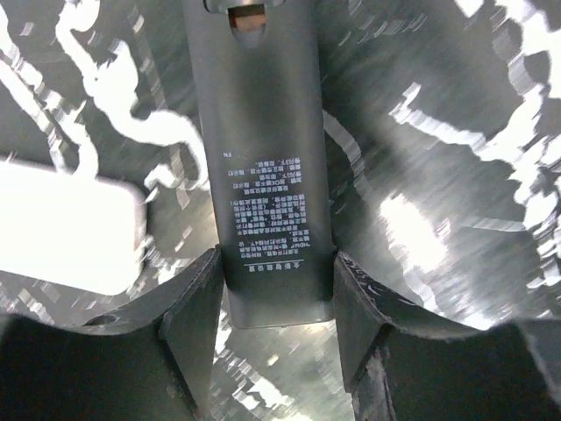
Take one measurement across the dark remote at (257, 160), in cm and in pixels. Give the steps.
Actual span ≈ 4.4 cm
Opposite edges: (209, 166), (325, 152)
Span in pixels = √((325 - 209)² + (166 - 152)²) = 117 px
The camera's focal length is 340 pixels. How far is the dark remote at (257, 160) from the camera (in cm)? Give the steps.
Depth = focal length × actual span / span in pixels = 340 × 4.4 / 117 = 12.8 cm
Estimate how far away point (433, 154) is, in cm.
13.6
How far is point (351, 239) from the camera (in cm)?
15.0
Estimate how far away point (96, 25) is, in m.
0.138
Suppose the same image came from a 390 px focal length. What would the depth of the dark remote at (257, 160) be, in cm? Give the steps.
Depth = focal length × actual span / span in pixels = 390 × 4.4 / 117 = 14.7 cm
